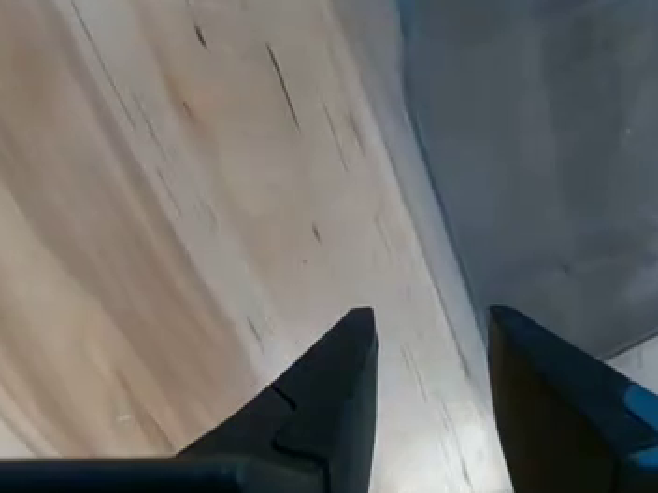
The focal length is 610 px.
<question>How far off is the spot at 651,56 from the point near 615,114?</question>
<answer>roughly 1.8 centimetres</answer>
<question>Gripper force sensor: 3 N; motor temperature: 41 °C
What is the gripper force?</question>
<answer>3 N</answer>
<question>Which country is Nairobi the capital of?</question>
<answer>Kenya</answer>
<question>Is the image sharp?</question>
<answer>No, it looks soft and slightly blurry.</answer>
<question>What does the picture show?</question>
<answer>Two dark gripper fingers are over a light wooden surface with dark streaks, next to a smooth dark grey object.</answer>
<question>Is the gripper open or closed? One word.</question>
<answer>Open</answer>
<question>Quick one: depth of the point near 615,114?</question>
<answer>The depth is 16.8 centimetres.</answer>
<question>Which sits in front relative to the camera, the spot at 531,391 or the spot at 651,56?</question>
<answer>The nearer one is the spot at 531,391.</answer>
